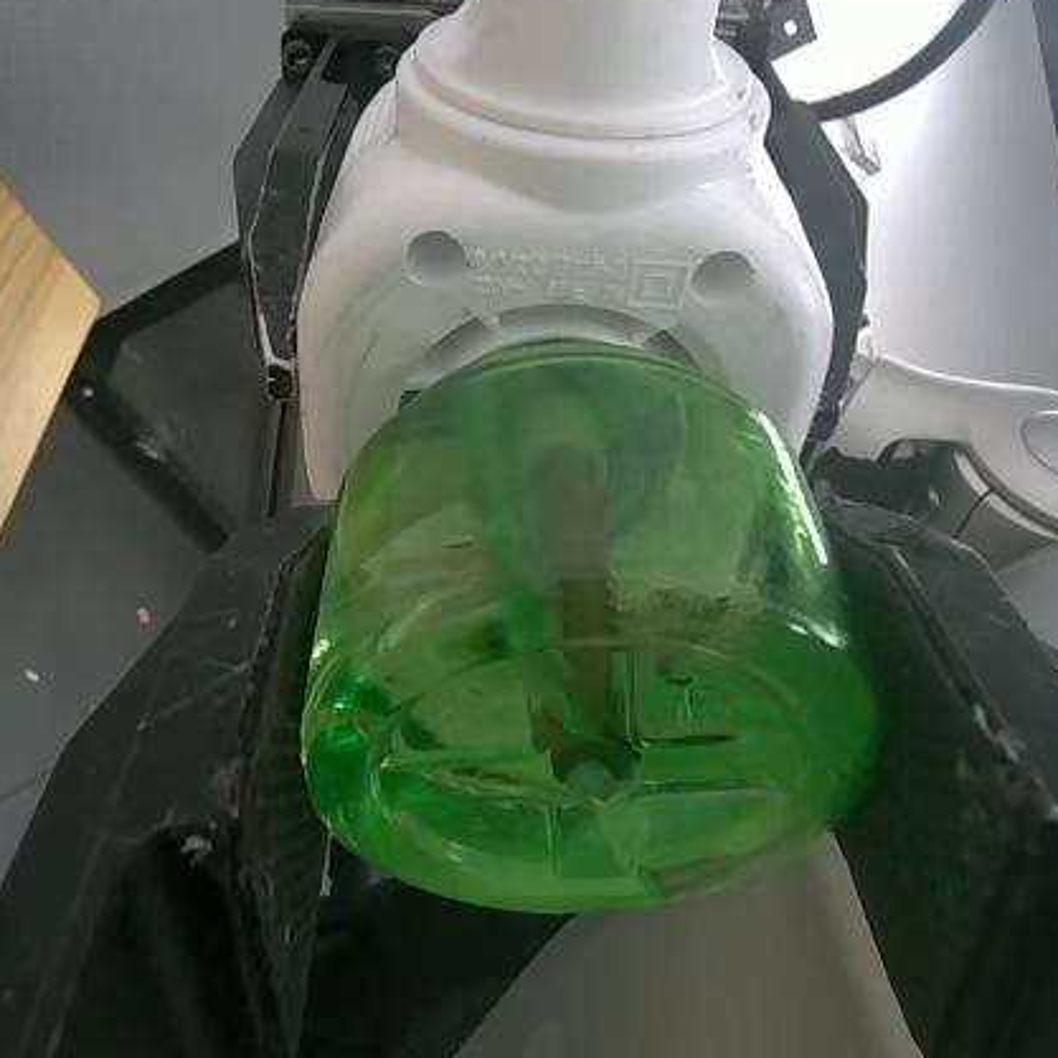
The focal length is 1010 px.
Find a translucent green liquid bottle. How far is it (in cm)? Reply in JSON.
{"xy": [592, 691], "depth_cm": 6.8}
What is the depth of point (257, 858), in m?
0.06
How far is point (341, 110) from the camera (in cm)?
13.7
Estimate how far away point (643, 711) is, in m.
0.07
